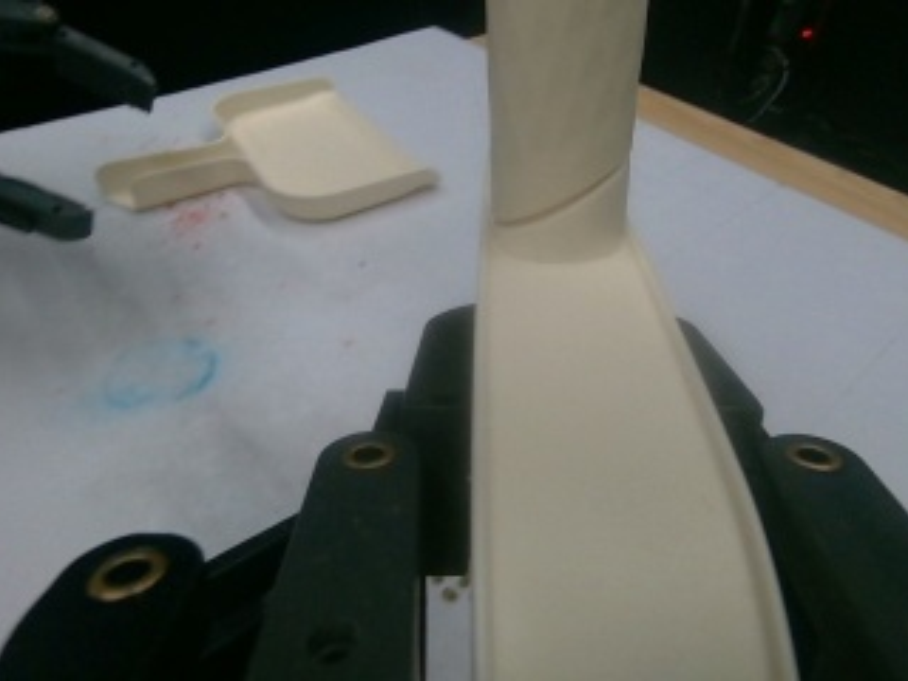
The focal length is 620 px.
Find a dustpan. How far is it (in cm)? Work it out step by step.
Location: (302, 148)
Edges: (102, 190), (387, 136)
Size in pixels = √((387 - 102)² + (190 - 136)²) = 290 px
Physical size ≈ 18.5 cm
Depth = focal length · physical size / size in pixels = 620 · 18.5 / 290 = 39.6 cm
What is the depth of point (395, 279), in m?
0.34
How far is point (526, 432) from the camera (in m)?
0.08
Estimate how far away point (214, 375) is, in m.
0.28
